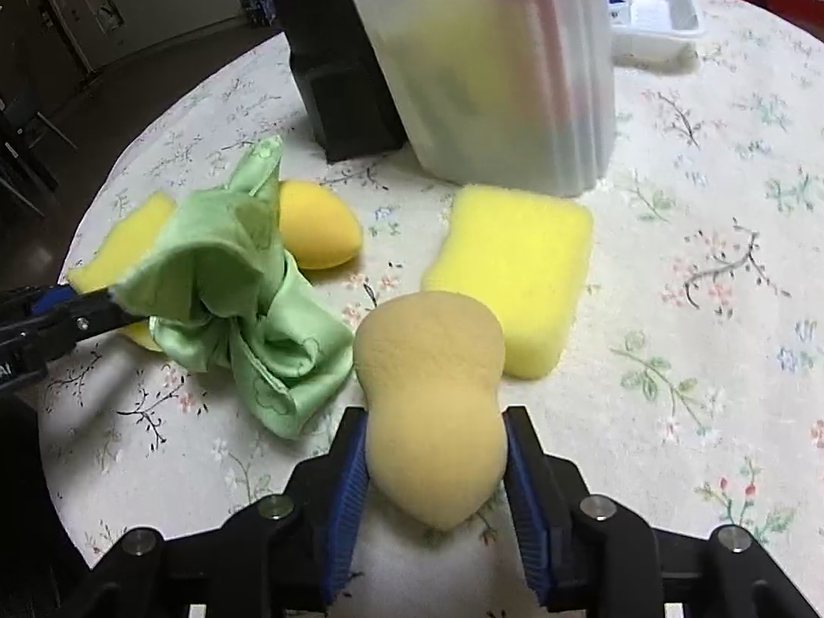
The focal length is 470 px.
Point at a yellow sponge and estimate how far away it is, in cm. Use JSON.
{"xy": [513, 250], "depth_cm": 16.0}
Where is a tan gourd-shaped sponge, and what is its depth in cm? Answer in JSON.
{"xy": [429, 352], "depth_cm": 11.0}
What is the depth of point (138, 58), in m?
3.005
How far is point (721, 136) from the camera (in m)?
0.208
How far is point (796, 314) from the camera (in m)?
0.142
